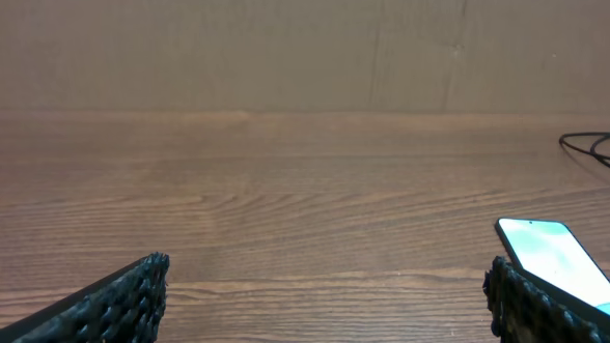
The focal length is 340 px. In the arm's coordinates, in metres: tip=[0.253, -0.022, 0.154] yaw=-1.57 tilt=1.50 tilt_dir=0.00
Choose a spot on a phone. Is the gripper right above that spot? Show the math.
Phone: at (545, 249)
Where the gripper would land: below the image
Gap right in the image ≈ 0.221 m
Gap up in the image ≈ 0.176 m
Image right, in the arm's axes = (cos(yaw), sin(yaw)) = (cos(-1.57), sin(-1.57)) = (0.001, -1.000)
Image up, in the arm's axes = (-sin(yaw), cos(yaw)) = (1.000, 0.001)
Move = gap right · image right + gap up · image up = 0.221 · (0.001, -1.000) + 0.176 · (1.000, 0.001) = (0.176, -0.221) m
New position = tip + move = (0.253, -0.022) + (0.176, -0.221) = (0.429, -0.243) m
Distance to move = √(0.176² + (-0.221)²) = 0.283 m
Lined up (within 0.02 m)? 0.283 ≥ 0.02, so no
